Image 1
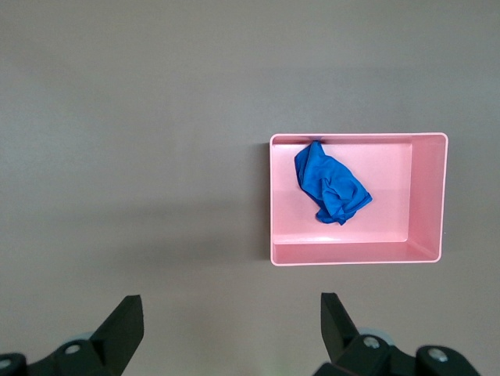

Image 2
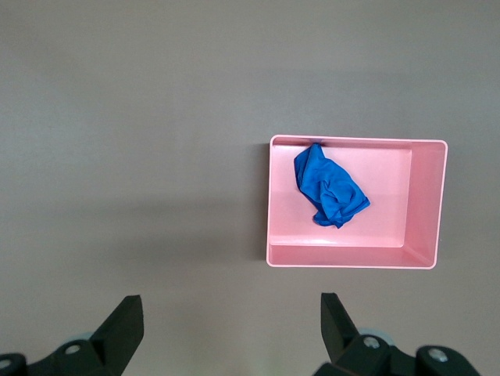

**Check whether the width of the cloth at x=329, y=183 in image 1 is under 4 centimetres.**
nope

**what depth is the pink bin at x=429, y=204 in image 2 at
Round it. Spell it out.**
fifty-nine centimetres

